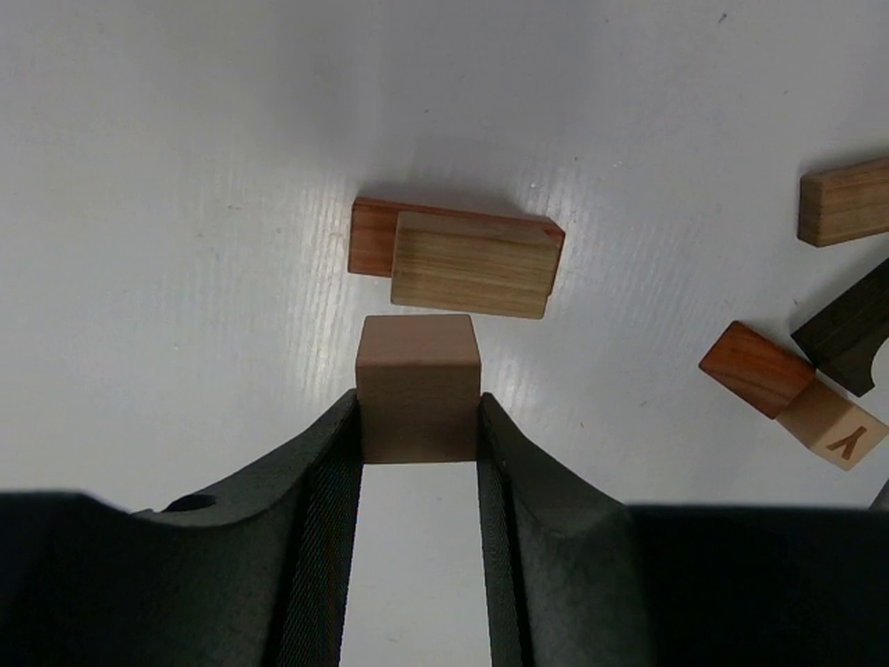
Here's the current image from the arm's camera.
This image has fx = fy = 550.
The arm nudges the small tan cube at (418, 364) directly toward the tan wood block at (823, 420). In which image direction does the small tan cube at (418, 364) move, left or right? Right
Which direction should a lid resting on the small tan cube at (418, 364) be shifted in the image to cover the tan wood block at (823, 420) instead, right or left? Right
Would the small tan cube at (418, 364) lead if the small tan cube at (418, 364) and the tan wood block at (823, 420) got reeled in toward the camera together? Yes
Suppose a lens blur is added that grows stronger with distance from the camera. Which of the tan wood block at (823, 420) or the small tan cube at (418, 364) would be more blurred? The tan wood block
